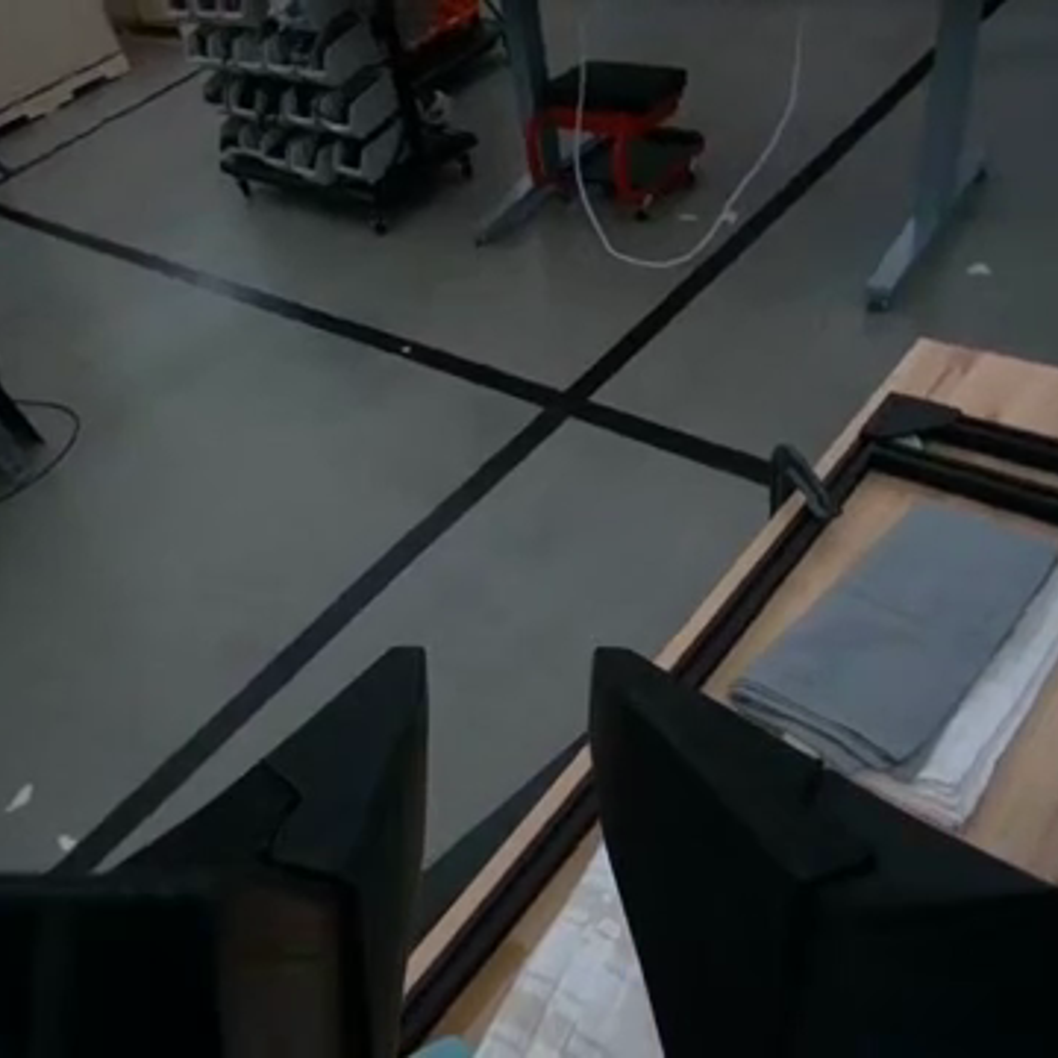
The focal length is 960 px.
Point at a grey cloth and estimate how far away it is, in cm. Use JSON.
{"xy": [859, 680], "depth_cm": 65.1}
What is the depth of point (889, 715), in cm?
62.3
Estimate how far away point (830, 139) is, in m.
3.125
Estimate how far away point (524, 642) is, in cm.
192.2
